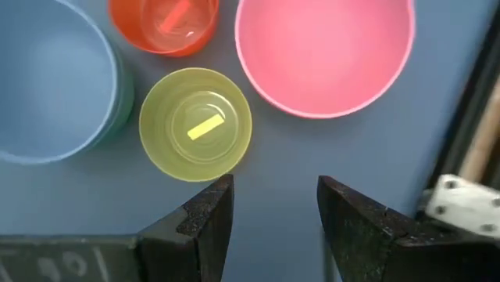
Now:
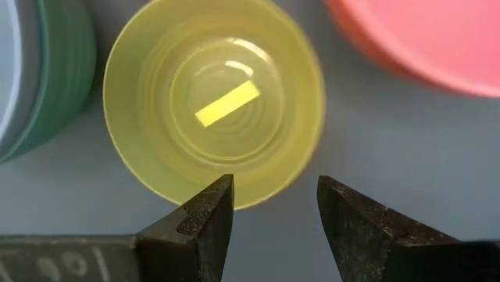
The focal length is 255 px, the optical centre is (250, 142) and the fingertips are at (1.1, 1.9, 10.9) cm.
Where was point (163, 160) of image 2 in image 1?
[167, 157]
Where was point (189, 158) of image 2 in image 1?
[181, 158]
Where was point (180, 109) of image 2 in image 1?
[178, 129]
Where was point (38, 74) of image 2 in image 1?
[116, 109]
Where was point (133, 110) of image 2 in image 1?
[154, 127]
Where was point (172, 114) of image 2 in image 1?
[172, 132]
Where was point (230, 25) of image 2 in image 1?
[208, 84]
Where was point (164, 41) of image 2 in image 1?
[173, 92]
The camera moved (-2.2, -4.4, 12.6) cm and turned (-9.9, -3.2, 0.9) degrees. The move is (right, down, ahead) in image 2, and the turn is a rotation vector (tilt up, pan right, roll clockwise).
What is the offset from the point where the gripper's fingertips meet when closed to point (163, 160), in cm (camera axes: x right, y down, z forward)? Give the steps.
In image 1: (167, 157)
Lens distortion: small
With the camera's turn undone = (167, 157) rotated by (9.9, 3.2, -0.9) degrees = (182, 114)
Parallax in y = 114 − 160 = -46 px
Pixels from centre = 114 − 142 = -28 px
Depth = (focal length × move down − pixels from centre × move ahead) ÷ parallax = (255 × (-4.4) − (-28) × 12.6) ÷ (-46) = (-1122 − (-352.8)) ÷ (-46) = -769.2 ÷ (-46) = 16.7 cm
Right of the camera = (x − centre x) × depth ÷ focal length = (163 − 250) × 16.7 ÷ 255 = -5.7 cm
Down from the camera = (y − centre y) × depth ÷ focal length = (160 − 142) × 16.7 ÷ 255 = 1.2 cm
From the fingertips = (right, down, depth) − fingertips = (-5.7, 1.2, 16.7) − (1.1, 1.9, 10.9) = (-6.8, -0.7, 5.8) cm
Is that point where the fingertips would close? no
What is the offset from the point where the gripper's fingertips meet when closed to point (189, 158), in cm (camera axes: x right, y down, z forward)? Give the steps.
In image 1: (181, 158)
Lens distortion: small
With the camera's turn undone = (181, 158) rotated by (9.9, 3.2, -0.9) degrees = (196, 115)
Parallax in y = 115 − 158 = -43 px
Pixels from centre = 115 − 142 = -27 px
Depth = (focal length × move down − pixels from centre × move ahead) ÷ parallax = (255 × (-4.4) − (-27) × 12.6) ÷ (-43) = (-1122 − (-340.2)) ÷ (-43) = -781.8 ÷ (-43) = 18.2 cm
Right of the camera = (x − centre x) × depth ÷ focal length = (189 − 250) × 18.2 ÷ 255 = -4.4 cm
Down from the camera = (y − centre y) × depth ÷ focal length = (158 − 142) × 18.2 ÷ 255 = 1.1 cm
From the fingertips = (right, down, depth) − fingertips = (-4.4, 1.1, 18.2) − (1.1, 1.9, 10.9) = (-5.5, -0.8, 7.3) cm
Is that point where the fingertips would close? no
